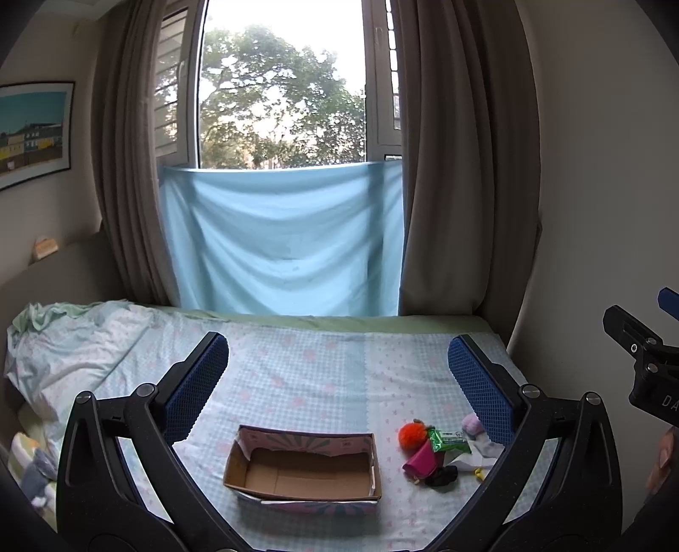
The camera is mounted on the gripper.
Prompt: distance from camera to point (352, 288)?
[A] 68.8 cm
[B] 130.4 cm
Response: B

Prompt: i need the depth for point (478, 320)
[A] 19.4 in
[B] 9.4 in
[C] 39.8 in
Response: C

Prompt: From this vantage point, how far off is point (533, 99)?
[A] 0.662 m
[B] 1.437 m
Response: A

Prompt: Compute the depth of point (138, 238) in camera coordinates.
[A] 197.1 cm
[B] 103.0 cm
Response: B

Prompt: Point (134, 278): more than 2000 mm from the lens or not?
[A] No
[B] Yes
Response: A

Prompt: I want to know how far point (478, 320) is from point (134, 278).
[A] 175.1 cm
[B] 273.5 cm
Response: A

